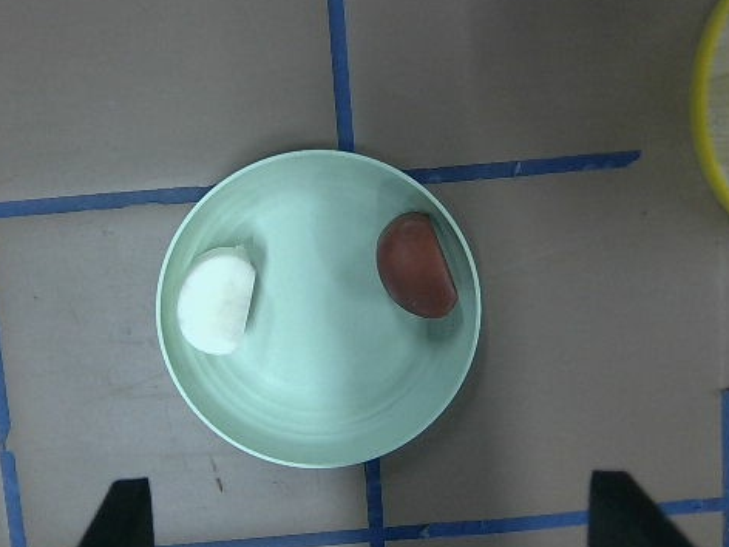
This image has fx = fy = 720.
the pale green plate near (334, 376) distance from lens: 46.9 cm
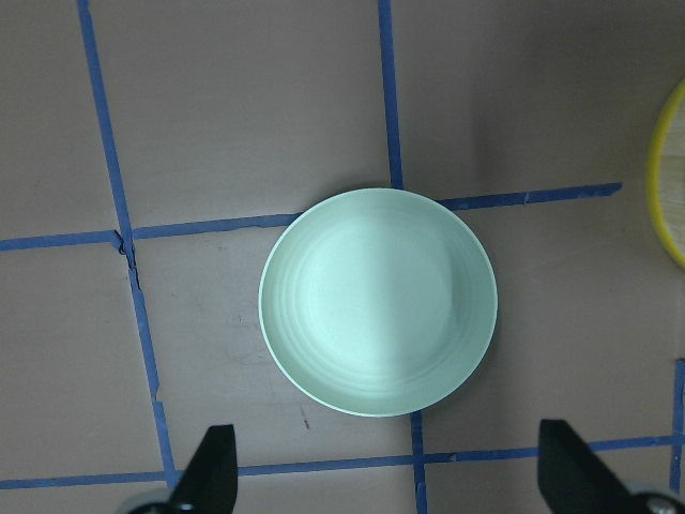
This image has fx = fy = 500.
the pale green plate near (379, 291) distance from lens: 43.8 cm
